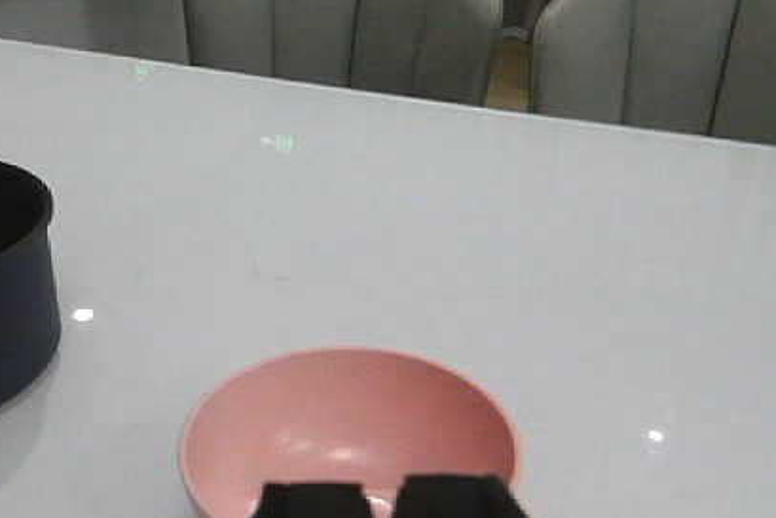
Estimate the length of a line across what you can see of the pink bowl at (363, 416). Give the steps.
True size ≈ 13.2 cm
Edge pixels: (181, 462), (513, 429)
Apparent size = √((513 − 181)² + (462 − 429)²) = 334 px
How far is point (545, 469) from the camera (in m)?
0.44
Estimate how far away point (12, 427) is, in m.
0.45
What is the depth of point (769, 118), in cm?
119.9
